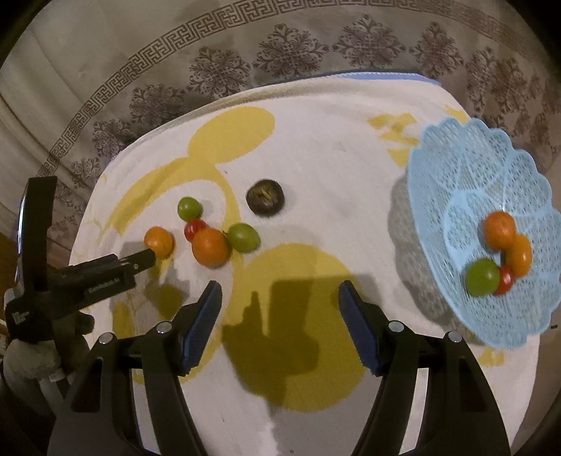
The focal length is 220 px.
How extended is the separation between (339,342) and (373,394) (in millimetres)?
58

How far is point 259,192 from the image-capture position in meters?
0.212

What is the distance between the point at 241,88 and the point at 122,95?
0.957 feet

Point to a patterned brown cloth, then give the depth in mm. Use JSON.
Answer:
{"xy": [217, 70], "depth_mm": 342}

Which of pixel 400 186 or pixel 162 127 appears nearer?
pixel 400 186

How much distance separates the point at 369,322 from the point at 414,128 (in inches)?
9.37

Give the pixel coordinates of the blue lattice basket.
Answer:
[466, 182]

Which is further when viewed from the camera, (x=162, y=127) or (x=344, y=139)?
(x=162, y=127)

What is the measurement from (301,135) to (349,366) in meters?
0.258

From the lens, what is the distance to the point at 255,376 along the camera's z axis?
0.534 feet

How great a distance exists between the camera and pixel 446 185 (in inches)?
6.49

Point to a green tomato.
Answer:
(482, 276)

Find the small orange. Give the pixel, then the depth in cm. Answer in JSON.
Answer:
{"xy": [160, 241], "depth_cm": 22.8}

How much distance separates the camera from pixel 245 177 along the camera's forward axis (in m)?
0.253

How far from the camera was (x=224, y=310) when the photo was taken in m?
0.197

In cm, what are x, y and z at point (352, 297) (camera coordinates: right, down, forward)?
(3.5, 3.2, 9.5)

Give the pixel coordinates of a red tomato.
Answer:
[505,275]

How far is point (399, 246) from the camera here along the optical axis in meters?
0.169

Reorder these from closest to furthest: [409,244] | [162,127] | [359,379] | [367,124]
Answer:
[359,379]
[409,244]
[367,124]
[162,127]

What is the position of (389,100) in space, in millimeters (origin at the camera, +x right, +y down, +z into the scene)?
(153, -177, 228)

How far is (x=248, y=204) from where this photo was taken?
0.221m

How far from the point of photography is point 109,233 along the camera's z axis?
291 mm
